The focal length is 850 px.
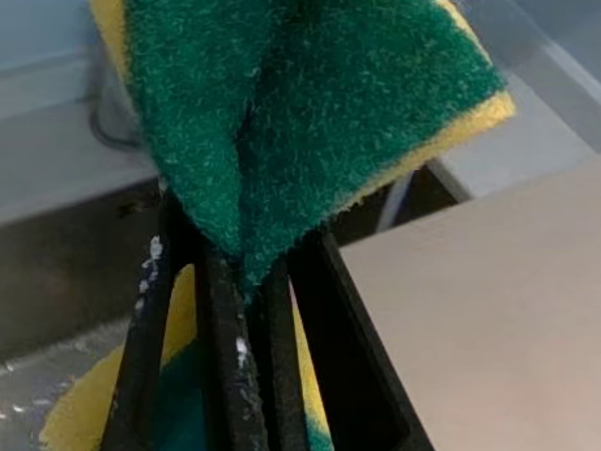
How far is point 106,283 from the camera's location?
28.37 inches

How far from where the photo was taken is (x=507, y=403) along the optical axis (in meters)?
0.463

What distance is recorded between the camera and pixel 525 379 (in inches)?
18.33

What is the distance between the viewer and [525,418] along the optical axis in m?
0.458

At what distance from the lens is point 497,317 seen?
0.480m

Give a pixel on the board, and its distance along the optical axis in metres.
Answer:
(563, 366), 0.464 metres

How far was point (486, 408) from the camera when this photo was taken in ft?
1.520

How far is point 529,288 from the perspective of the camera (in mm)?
482

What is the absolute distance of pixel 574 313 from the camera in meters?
0.473

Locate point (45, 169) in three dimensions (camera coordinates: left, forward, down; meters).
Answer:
(0.191, 0.612, -0.042)

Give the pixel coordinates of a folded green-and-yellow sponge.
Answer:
(289, 66)
